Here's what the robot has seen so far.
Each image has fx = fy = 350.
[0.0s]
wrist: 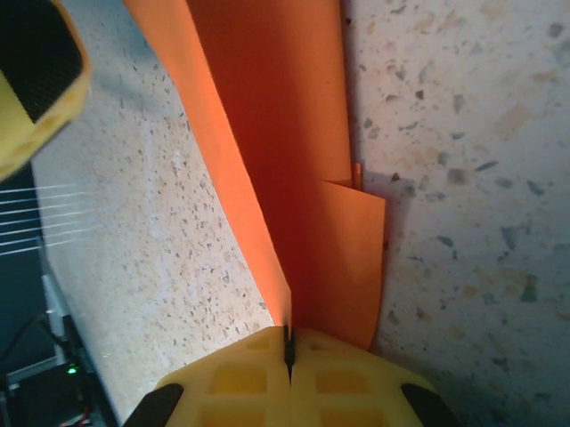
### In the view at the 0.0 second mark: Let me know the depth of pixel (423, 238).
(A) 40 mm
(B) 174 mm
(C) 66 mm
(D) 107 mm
(C) 66 mm

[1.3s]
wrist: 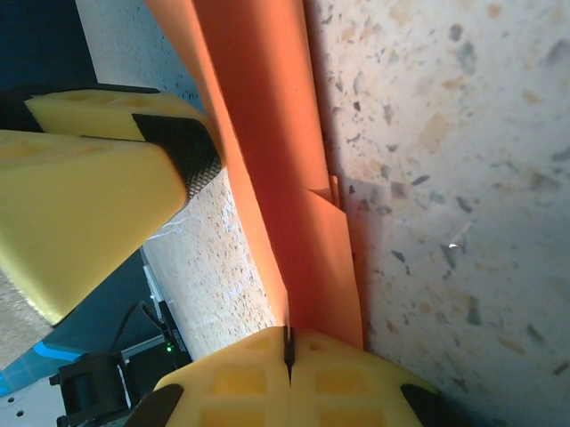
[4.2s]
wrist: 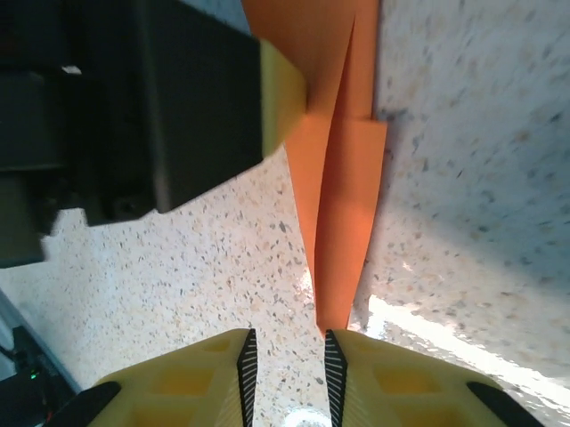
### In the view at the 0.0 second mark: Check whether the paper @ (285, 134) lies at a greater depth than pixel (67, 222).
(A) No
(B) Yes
(A) No

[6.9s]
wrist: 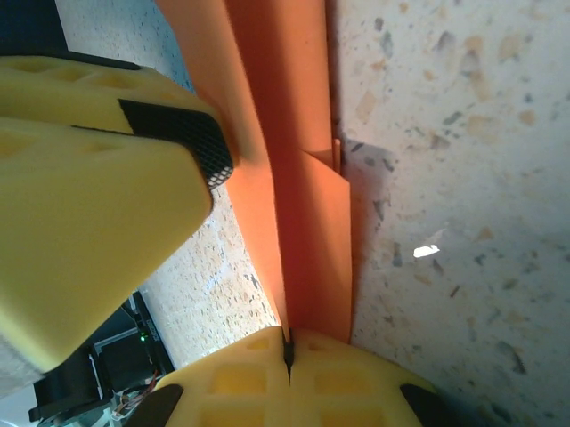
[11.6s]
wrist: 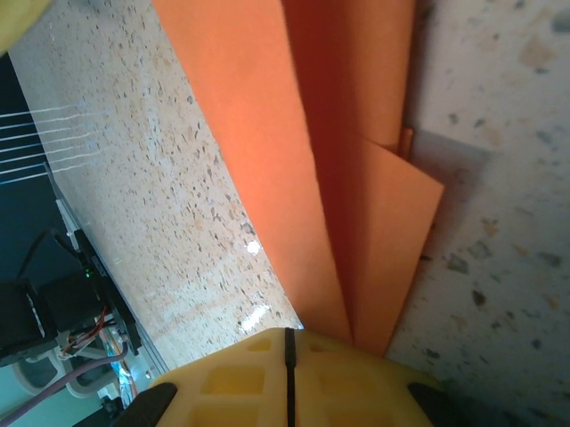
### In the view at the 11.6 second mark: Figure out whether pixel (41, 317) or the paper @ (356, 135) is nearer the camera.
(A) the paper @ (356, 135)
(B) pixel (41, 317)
(A) the paper @ (356, 135)

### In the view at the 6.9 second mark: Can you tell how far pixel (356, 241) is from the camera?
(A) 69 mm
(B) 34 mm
(A) 69 mm

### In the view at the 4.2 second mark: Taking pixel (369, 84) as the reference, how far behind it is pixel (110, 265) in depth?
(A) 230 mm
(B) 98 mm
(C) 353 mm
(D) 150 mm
(D) 150 mm

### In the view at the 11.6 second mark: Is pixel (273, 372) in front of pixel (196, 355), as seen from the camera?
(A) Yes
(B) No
(A) Yes

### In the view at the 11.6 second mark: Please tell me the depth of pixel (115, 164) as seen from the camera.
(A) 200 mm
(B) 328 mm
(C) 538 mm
(A) 200 mm

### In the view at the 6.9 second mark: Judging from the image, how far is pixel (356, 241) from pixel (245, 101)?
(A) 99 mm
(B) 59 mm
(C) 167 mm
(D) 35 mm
(D) 35 mm

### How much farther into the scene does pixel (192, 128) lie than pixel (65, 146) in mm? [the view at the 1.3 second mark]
20 mm.

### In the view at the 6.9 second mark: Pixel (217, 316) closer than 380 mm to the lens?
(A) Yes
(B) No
(A) Yes

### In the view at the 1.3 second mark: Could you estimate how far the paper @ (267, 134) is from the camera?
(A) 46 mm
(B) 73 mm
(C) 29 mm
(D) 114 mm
(B) 73 mm

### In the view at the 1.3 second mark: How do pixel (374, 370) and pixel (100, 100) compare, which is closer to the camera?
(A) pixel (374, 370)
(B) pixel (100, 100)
(A) pixel (374, 370)

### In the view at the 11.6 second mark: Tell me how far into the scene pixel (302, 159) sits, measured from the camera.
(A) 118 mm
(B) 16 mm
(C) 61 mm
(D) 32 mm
(C) 61 mm

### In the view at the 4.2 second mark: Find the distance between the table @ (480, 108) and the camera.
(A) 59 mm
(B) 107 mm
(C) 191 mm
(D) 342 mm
(B) 107 mm

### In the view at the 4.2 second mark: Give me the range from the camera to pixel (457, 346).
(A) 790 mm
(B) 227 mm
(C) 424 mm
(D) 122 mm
(D) 122 mm

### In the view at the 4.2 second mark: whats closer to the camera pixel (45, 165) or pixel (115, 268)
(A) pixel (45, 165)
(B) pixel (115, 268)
(A) pixel (45, 165)

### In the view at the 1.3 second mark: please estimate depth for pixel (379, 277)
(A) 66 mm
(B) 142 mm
(A) 66 mm

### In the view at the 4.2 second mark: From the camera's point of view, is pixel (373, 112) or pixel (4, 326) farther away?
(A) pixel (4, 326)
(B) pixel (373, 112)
(A) pixel (4, 326)

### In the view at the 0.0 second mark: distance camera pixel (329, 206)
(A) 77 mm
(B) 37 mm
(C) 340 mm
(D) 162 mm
(A) 77 mm

